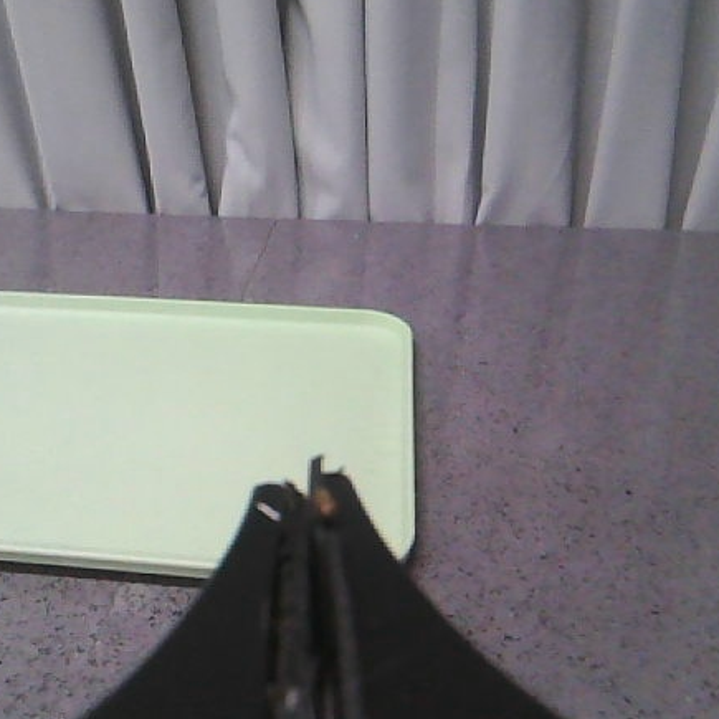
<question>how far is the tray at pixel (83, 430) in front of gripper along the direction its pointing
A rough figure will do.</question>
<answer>around 310 mm</answer>
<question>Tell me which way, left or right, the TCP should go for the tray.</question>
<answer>left</answer>
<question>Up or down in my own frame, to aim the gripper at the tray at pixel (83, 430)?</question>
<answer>down</answer>
